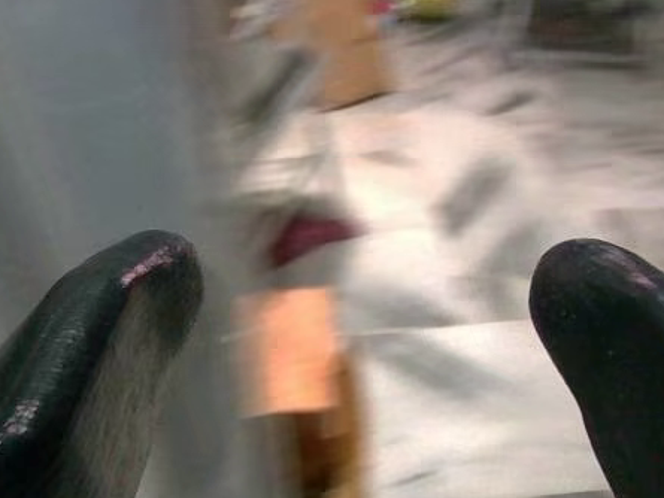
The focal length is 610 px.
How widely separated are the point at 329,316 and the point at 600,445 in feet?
2.70

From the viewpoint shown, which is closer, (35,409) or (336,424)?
(35,409)

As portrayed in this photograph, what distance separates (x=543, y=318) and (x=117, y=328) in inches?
2.60

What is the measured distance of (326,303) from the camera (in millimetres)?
920

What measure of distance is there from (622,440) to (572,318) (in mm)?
18

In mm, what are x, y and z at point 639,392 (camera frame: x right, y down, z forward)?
(38, 18, 75)

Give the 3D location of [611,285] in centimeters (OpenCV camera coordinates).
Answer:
(3.7, 0.5, 8.1)

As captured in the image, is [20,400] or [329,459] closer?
[20,400]

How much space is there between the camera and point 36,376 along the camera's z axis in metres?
0.06

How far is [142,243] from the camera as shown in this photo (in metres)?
0.09

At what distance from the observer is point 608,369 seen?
0.08 m

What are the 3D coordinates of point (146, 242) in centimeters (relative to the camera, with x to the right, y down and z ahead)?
(-2.7, -0.1, 8.9)

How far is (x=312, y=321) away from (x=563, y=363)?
0.81 meters

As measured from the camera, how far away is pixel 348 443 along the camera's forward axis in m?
0.92

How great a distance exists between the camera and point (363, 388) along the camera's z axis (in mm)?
1026

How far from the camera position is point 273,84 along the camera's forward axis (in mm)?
977

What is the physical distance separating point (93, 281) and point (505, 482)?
0.95 m

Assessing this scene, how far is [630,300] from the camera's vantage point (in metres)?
0.08

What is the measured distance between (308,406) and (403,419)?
239 millimetres

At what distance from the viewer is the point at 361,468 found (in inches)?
35.23
